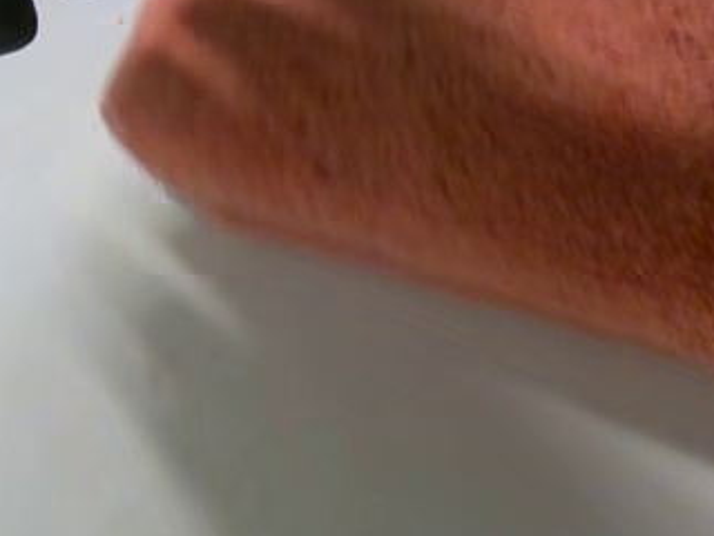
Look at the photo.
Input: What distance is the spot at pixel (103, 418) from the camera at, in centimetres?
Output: 20.1 cm.
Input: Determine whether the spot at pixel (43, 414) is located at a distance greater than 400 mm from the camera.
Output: No.
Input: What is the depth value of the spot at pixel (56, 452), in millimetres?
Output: 199 mm.
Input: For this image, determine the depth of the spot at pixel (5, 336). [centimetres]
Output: 23.7 cm.
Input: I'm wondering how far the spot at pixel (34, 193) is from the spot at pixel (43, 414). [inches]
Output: 3.9 in.
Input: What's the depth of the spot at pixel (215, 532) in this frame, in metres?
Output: 0.170 m.
